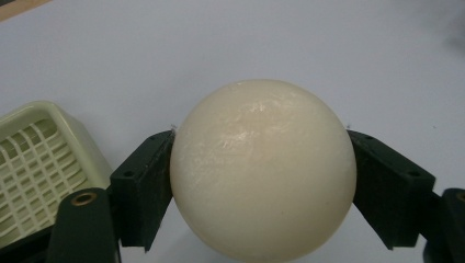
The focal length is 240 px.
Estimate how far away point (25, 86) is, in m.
0.232
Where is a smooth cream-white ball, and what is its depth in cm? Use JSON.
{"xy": [263, 172], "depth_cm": 7.1}
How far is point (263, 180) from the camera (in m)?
0.070
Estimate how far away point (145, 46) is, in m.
0.254
